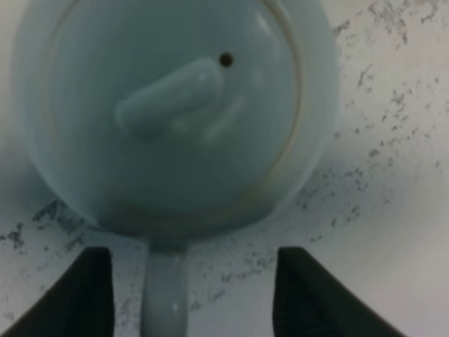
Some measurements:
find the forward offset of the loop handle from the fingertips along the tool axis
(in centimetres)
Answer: Around 3.9cm to go.
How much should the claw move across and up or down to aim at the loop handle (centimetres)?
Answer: 1.0cm left and 4.3cm down to line up with the loop handle.
